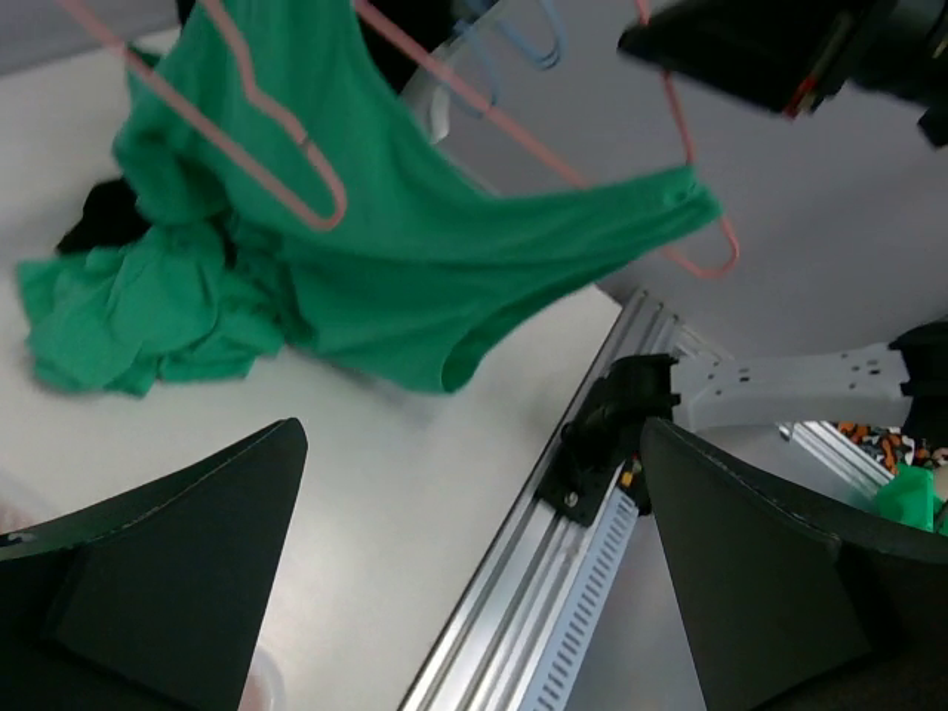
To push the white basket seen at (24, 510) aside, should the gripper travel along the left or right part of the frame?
left
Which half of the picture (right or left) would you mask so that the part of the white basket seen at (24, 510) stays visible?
right
